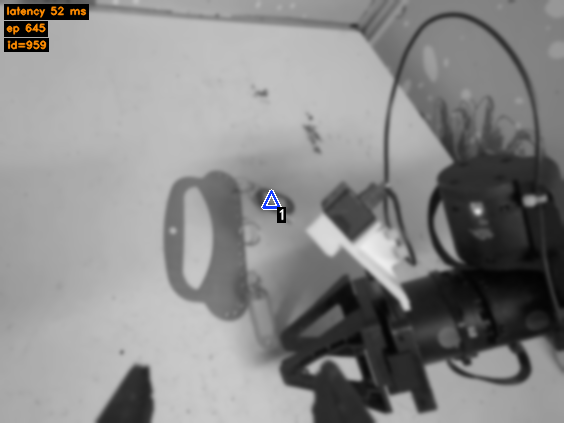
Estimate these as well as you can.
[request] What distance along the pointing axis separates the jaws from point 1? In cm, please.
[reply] approx. 31.7 centimeters
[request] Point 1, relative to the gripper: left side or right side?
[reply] right
